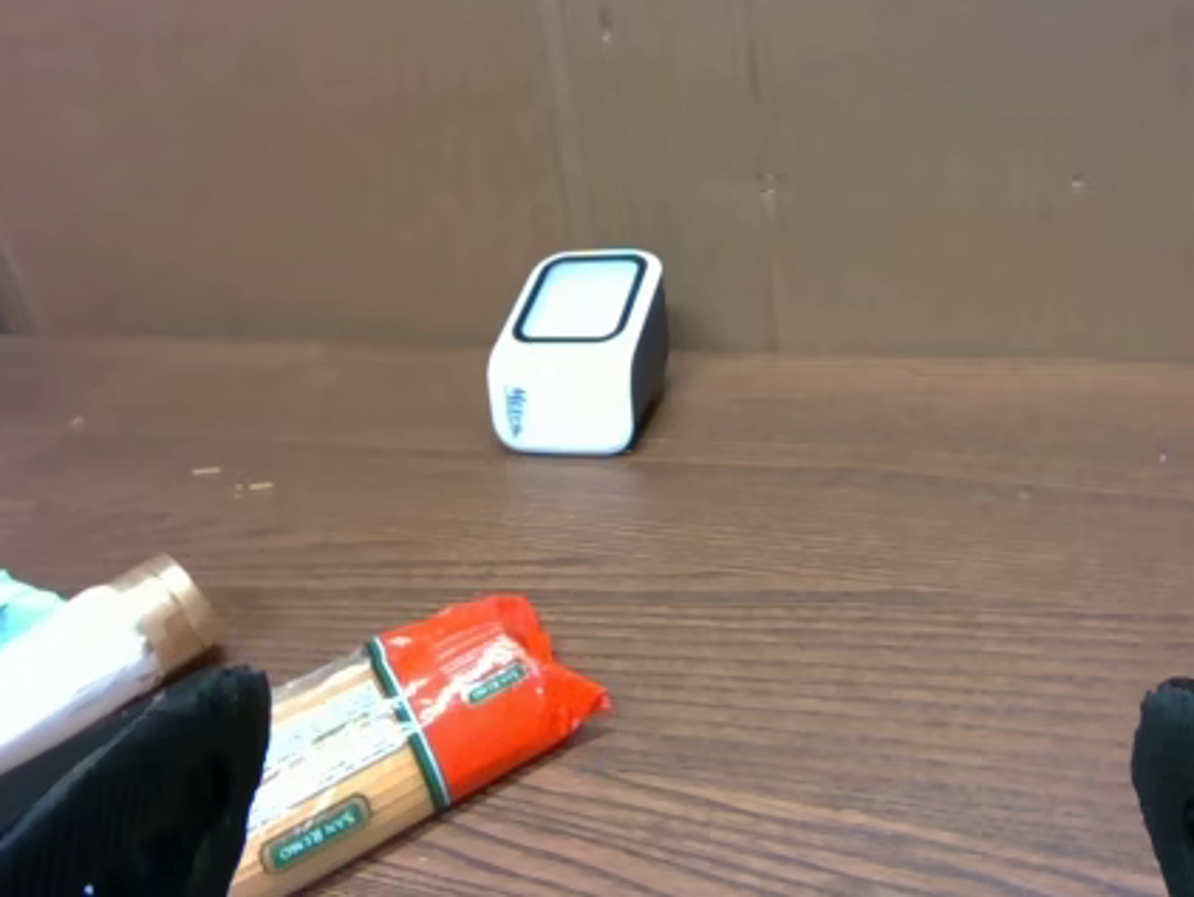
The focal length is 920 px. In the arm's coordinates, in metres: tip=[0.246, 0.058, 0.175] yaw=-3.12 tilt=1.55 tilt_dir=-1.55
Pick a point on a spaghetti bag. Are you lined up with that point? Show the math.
Spaghetti bag: at (422, 714)
Going straight down, the gripper lands: below the picture
Error right in the picture ≈ -0.112 m
Error up in the picture ≈ 0.164 m
Picture right, in the arm's axes = (cos(yaw), sin(yaw)) = (cos(-3.12), sin(-3.12)) = (-1.000, -0.022)
Picture up, in the arm's axes = (-sin(yaw), cos(yaw)) = (0.022, -1.000)
Move = error right * picture right + error up * picture up = -0.112 * (-1.000, -0.022) + 0.164 * (0.022, -1.000) = (0.116, -0.162) m
Target = tip + move = (0.246, 0.058) + (0.116, -0.162) = (0.362, -0.104) m
Length of the move = sqrt(0.116^2 + (-0.162)^2) = 0.199 m
Lined up (within 0.02 m)? 0.199 >= 0.02, so no
